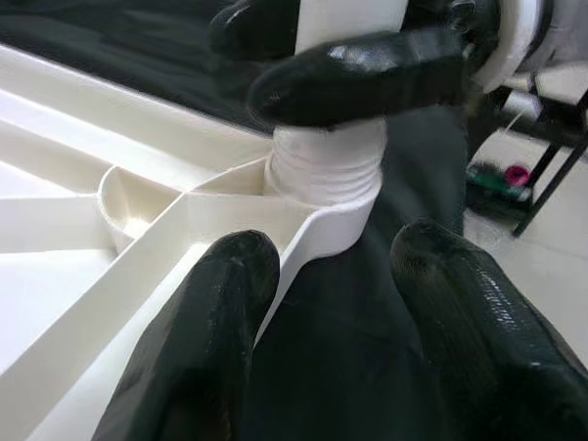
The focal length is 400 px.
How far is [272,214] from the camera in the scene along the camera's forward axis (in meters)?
0.180

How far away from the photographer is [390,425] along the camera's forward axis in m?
0.135

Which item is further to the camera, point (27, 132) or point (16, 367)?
point (27, 132)

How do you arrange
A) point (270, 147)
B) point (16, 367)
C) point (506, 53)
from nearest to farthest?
point (16, 367) < point (506, 53) < point (270, 147)

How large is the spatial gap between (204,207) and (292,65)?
0.275ft

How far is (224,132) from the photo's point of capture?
0.203 m

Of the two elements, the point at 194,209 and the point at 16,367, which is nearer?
the point at 16,367

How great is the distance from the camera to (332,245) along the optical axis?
185 mm

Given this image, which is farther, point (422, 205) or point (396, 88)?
point (422, 205)

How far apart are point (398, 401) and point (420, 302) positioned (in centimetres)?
7.8

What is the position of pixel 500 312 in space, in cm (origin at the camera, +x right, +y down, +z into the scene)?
(3.3, 1.4, 6.1)

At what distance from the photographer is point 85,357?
13.3 centimetres

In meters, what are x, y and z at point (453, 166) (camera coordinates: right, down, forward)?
(0.102, -0.035, 0.250)

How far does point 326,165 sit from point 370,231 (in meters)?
0.052

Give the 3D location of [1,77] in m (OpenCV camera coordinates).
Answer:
(-0.180, -0.088, 0.240)

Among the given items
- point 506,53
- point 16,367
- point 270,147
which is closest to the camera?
point 16,367

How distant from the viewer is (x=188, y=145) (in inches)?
8.40

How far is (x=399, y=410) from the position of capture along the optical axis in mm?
139

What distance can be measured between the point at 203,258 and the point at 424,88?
0.288ft

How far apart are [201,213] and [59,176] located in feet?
0.292

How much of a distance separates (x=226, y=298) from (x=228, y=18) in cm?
13.9

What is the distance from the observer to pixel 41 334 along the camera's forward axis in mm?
117

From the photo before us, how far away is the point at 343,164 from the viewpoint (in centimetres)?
16.7
